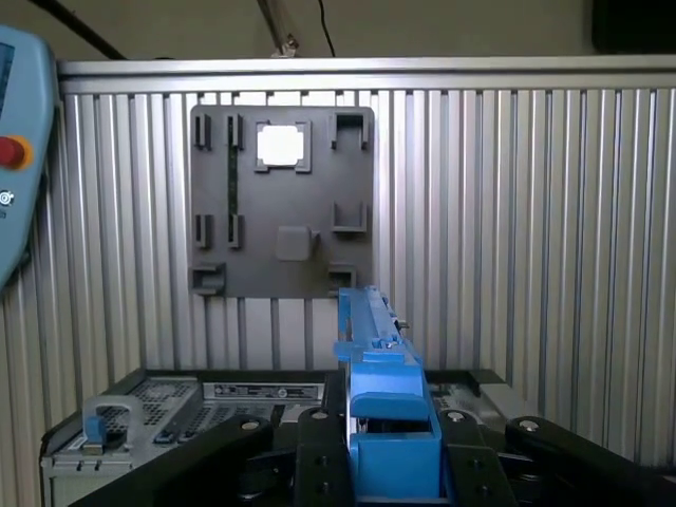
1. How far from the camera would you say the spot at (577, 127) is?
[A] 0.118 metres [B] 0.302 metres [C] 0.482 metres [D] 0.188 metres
C
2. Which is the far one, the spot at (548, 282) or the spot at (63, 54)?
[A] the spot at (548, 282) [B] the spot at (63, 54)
B
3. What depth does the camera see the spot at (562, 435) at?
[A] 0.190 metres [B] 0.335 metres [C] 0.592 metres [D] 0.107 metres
D
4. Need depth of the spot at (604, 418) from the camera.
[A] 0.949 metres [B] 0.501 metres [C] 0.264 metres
B
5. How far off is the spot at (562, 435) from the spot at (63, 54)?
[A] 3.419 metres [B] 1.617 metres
B
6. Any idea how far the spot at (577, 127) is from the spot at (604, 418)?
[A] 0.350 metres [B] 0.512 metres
A
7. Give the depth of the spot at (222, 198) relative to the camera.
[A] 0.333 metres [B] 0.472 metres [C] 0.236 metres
B
